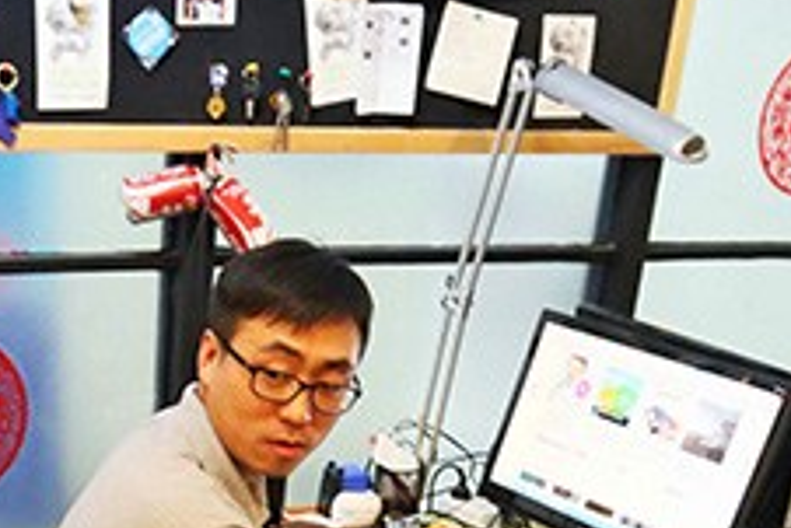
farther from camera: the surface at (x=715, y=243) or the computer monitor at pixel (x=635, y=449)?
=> The surface at (x=715, y=243).
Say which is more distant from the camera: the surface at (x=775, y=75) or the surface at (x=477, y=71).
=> The surface at (x=775, y=75).
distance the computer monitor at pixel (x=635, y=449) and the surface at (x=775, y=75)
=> About 1.19 metres.
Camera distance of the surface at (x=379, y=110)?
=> About 2.22 metres.
